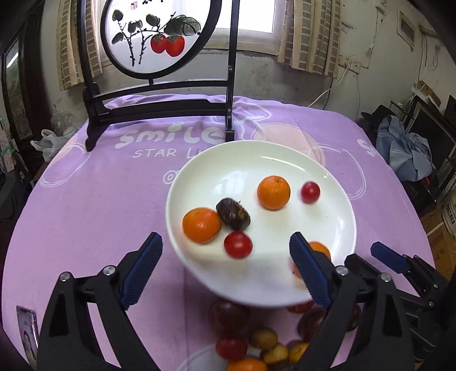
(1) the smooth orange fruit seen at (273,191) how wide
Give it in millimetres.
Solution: 45
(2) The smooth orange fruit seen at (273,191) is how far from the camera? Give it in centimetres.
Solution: 21.7
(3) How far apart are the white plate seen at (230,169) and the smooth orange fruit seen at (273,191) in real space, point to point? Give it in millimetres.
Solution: 87
